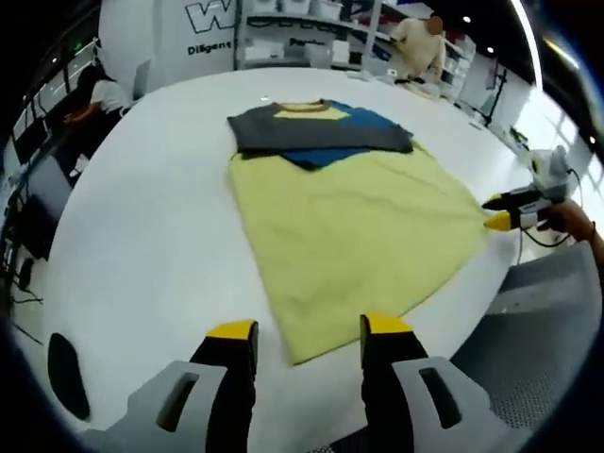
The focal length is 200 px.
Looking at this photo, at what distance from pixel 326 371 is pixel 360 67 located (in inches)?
108.07

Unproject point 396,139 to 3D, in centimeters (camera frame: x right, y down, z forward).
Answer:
(17.1, -16.4, 32.5)

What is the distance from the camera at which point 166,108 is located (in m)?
0.39

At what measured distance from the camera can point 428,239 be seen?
19.6 centimetres

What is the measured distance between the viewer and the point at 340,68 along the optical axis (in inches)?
74.29

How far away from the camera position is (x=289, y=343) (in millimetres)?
124

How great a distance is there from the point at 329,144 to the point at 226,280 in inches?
9.10

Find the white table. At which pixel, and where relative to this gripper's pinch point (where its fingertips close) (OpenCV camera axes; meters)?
(142, 208), offset (-0.194, -0.072, 0.056)

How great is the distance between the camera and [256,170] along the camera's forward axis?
0.755ft

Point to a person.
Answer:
[420,42]

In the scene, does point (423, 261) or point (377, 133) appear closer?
point (423, 261)

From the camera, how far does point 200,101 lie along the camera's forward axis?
1.335ft

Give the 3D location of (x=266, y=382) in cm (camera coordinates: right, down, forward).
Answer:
(-2.7, 10.7, 10.5)

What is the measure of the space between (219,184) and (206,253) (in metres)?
0.09

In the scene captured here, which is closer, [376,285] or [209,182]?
[376,285]

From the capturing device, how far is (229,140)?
0.27 m

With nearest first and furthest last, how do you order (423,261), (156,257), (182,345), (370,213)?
1. (182,345)
2. (156,257)
3. (423,261)
4. (370,213)

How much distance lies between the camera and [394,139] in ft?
1.06

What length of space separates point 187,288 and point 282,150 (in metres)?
0.20

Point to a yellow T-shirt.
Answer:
(349, 217)
